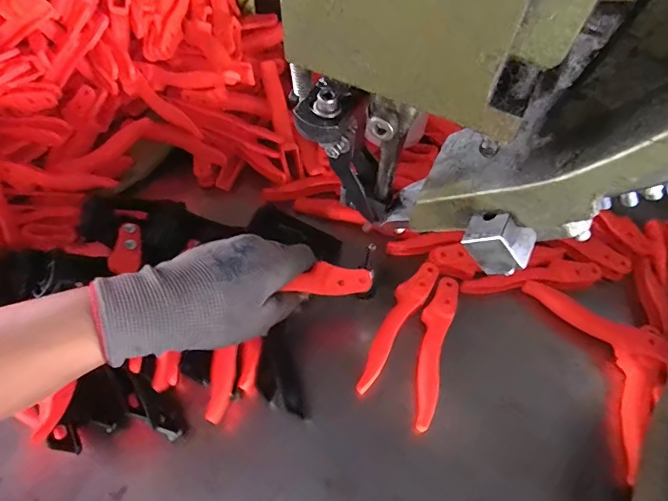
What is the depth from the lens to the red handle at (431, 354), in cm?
35.9
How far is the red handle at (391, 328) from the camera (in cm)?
36.8
